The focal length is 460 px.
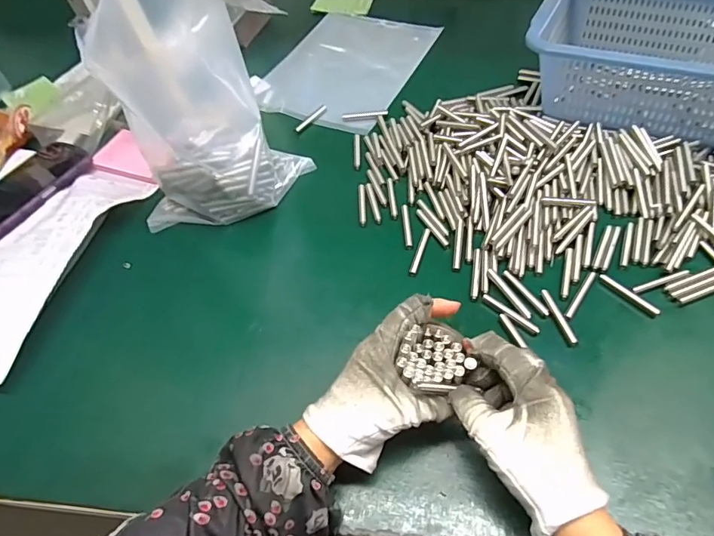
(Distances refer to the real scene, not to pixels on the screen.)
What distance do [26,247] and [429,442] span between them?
46.0 cm

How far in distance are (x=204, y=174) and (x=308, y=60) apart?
339mm

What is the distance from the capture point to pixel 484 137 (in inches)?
20.15

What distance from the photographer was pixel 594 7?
599mm

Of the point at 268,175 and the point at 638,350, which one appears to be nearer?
the point at 638,350

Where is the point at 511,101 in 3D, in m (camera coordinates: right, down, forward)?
(0.203, -0.215, 0.589)

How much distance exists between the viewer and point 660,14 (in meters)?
0.579

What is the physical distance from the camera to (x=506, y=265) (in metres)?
0.426

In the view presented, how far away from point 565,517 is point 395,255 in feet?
0.920

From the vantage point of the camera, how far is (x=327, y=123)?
2.028ft

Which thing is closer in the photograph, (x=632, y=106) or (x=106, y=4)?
(x=106, y=4)

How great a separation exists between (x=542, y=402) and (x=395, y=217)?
10.63 inches

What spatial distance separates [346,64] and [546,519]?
653 millimetres

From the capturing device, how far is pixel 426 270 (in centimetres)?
44.3

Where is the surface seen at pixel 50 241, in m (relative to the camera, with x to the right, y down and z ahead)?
(-0.308, -0.024, 0.513)

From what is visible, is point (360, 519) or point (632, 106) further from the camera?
point (632, 106)

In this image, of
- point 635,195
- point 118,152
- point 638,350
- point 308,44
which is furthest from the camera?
point 308,44

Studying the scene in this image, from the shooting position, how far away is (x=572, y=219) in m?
0.445

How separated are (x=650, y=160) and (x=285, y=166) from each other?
0.405m

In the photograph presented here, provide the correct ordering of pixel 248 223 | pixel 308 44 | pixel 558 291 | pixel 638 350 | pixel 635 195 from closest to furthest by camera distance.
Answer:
pixel 638 350
pixel 558 291
pixel 635 195
pixel 248 223
pixel 308 44

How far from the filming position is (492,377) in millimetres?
326

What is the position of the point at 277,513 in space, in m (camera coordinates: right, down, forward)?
(-0.048, 0.151, 0.282)

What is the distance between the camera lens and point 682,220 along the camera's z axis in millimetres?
414
